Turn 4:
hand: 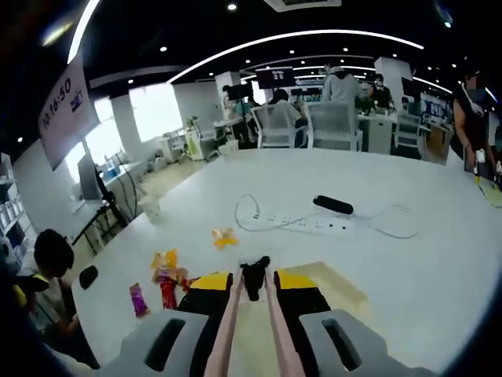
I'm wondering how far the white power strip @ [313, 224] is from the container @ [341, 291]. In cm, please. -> about 19.2 centimetres
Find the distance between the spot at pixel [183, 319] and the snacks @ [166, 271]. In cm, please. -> about 33.5 centimetres
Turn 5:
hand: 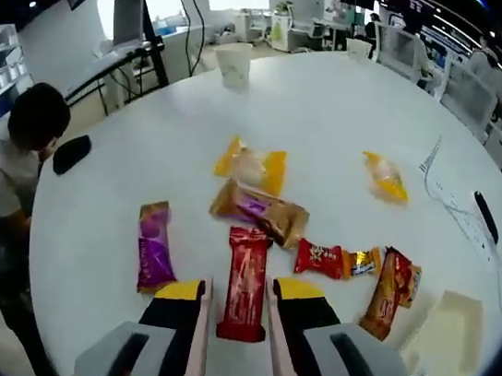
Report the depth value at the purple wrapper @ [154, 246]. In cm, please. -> about 15.2 centimetres
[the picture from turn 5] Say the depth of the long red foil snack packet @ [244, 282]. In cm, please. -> about 13.7 centimetres
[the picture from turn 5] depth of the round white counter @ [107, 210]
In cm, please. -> about 19.1 centimetres
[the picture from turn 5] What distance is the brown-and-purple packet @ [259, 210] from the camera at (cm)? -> about 17.0 centimetres
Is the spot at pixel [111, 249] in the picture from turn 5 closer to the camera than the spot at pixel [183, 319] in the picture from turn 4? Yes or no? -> no
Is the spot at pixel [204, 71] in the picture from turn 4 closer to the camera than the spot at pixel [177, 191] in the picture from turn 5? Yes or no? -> no
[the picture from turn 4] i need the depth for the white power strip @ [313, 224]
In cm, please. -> about 38.5 centimetres
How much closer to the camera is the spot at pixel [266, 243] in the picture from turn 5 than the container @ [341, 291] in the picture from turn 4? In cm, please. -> 5.4 centimetres
